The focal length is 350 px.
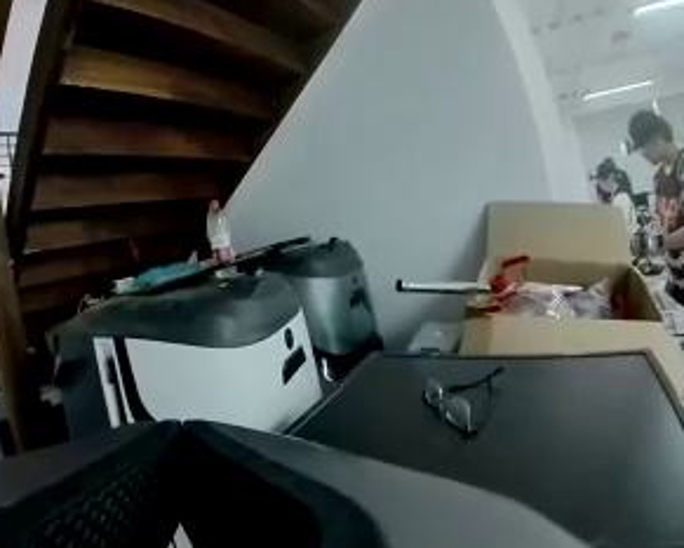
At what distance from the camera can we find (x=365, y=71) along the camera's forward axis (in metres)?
1.631

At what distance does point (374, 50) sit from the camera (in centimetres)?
158.8

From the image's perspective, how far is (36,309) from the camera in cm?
139.1

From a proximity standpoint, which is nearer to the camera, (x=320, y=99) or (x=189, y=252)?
(x=320, y=99)

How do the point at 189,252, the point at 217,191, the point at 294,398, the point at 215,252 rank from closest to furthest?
the point at 294,398
the point at 215,252
the point at 217,191
the point at 189,252

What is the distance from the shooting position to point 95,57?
822 mm

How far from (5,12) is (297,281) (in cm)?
148.5

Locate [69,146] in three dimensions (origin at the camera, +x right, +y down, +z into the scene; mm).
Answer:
(-932, -460, 942)

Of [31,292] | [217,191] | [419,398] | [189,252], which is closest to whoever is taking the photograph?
[419,398]

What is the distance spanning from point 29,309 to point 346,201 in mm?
1790

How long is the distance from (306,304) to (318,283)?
9.0cm

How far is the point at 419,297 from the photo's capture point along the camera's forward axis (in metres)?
1.824

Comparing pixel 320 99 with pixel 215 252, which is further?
pixel 320 99

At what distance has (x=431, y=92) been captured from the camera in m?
1.585

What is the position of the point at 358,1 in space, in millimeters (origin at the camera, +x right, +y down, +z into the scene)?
(177, -1268, 1489)

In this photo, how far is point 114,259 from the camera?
1.703 meters

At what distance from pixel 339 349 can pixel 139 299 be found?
81.9cm

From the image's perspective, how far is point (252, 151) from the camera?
6.121 feet

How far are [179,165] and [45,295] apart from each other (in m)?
1.052

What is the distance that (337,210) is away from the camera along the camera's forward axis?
1856 mm

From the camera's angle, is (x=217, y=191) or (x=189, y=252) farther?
(x=189, y=252)

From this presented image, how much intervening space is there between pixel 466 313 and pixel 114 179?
1.476 m

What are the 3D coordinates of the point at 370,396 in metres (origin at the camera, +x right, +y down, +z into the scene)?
(0.061, 0.230, 0.698)
